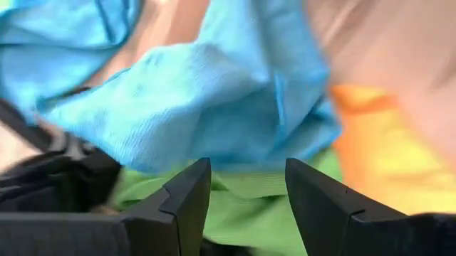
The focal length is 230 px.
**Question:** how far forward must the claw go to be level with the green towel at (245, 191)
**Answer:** 0.069 metres from the fingertips.

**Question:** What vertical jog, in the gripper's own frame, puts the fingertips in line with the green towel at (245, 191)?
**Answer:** Shift 0.060 metres down.

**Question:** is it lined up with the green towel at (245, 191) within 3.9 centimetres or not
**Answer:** no

